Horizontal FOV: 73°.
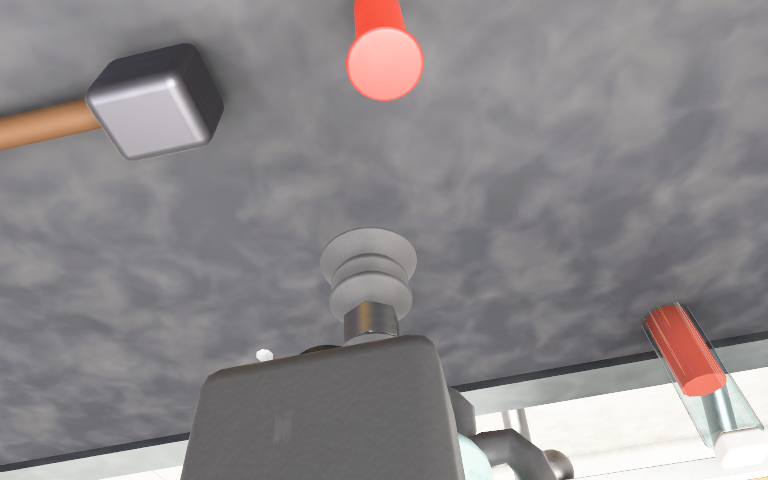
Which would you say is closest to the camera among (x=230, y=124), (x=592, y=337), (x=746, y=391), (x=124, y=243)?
(x=230, y=124)

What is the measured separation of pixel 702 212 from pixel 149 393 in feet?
1.903

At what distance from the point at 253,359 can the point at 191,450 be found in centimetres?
51.0

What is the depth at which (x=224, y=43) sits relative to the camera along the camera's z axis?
12.74 inches

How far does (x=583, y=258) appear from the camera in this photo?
47.5cm

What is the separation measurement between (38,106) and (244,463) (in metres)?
0.373

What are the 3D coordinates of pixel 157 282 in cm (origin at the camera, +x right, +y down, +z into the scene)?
(-20.0, 3.7, 46.2)

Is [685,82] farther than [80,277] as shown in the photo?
No

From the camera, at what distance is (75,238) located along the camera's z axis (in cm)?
42.2

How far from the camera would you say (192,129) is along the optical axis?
30.5cm

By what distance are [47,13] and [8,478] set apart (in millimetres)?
639

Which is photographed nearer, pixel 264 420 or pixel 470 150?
pixel 264 420

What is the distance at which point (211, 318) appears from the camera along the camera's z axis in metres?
0.499

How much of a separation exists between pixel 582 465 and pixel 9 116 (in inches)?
117.46

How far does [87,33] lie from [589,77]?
320 mm

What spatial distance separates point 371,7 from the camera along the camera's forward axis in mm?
264

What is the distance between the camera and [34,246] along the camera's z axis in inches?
16.73

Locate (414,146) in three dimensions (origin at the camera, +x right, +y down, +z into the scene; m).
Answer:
(0.022, -0.068, 0.383)

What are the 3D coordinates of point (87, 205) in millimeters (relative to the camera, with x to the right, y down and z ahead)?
(-227, -26, 401)

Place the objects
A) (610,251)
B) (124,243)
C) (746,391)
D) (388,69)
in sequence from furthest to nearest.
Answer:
(746,391), (610,251), (124,243), (388,69)

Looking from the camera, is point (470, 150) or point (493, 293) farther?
point (493, 293)

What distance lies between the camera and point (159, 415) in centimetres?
61.1

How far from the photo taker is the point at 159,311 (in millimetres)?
488
